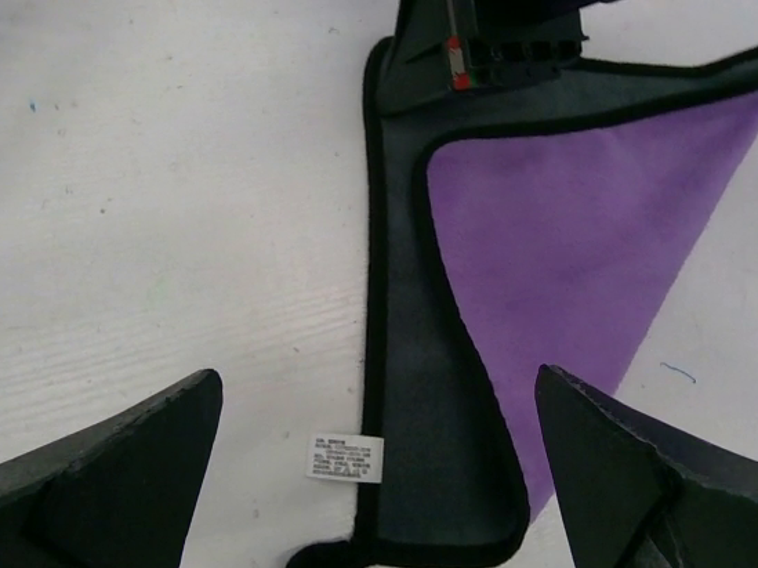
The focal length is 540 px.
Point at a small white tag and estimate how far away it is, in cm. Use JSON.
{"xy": [350, 458], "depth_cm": 25.5}
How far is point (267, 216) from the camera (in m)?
0.27
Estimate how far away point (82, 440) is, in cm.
9.5
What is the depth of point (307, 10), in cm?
30.5
